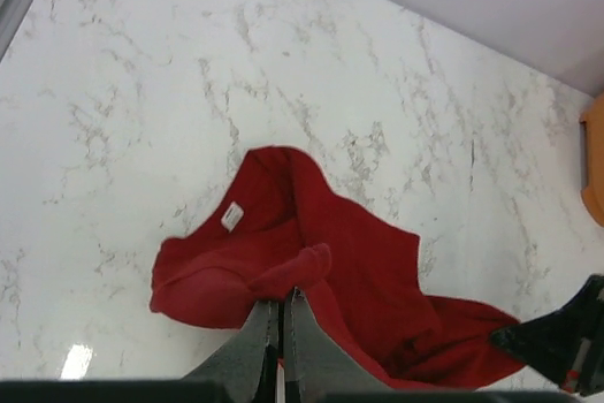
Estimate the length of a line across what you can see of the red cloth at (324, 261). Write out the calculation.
Physical size: about 33.4 cm
Edges: (204, 224), (516, 321)
Size in pixels = sqrt((516 - 204)^2 + (321 - 224)^2) = 327 px
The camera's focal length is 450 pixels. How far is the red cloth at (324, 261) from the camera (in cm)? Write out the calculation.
Distance = focal length * physical size / size in pixels = 450 * 33.4 / 327 = 46.0 cm
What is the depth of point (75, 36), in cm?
49.8
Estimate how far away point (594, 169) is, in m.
0.68
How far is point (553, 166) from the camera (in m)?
0.69
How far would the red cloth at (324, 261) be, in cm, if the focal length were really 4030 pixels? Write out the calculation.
Distance = focal length * physical size / size in pixels = 4030 * 33.4 / 327 = 411.6 cm
